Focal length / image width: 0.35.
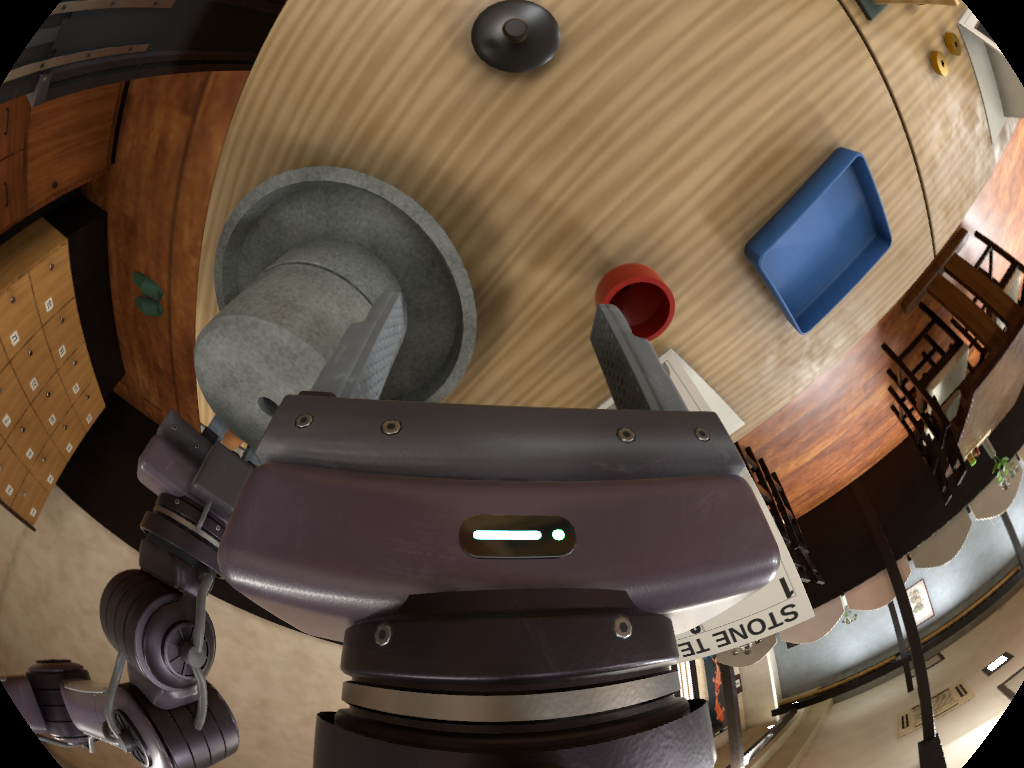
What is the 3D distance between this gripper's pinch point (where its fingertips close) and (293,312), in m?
0.11

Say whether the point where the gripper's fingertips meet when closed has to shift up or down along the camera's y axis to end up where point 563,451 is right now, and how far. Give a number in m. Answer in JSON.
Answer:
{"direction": "down", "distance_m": 0.045}

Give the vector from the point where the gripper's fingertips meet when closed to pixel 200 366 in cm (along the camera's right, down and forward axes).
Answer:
(-18.9, 2.1, 0.2)

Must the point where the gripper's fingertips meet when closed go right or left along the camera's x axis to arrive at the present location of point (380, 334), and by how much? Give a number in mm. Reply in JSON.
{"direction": "left", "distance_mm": 42}

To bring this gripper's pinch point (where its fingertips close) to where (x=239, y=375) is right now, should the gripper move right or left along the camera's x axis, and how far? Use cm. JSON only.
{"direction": "left", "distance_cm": 15.5}

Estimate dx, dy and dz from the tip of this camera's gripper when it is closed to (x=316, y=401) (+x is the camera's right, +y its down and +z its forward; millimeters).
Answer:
(-40, 36, -87)

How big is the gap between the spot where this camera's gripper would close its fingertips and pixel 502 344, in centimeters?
17.0

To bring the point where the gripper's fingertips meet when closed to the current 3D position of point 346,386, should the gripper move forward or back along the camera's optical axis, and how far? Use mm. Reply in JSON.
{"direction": "back", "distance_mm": 62}

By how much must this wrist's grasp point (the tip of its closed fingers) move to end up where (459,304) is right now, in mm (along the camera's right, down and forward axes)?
(-33, -27, 98)

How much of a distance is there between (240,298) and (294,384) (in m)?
0.06

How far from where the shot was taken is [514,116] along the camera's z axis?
199mm

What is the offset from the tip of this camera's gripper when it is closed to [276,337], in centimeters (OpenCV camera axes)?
(-11.2, 0.8, -1.0)

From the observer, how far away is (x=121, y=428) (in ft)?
4.98

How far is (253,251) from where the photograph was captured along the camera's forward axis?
0.23 meters

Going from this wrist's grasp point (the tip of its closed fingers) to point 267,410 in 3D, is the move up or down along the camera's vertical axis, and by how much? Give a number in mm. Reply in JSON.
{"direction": "down", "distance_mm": 49}

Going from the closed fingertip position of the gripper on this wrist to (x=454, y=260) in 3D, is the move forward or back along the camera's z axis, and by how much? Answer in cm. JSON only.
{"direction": "forward", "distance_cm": 6.8}

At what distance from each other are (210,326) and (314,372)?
7.3cm

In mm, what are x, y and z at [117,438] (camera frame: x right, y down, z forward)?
(-2959, 409, 1460)

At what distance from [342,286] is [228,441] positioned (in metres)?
0.19

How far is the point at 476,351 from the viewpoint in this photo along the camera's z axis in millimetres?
336
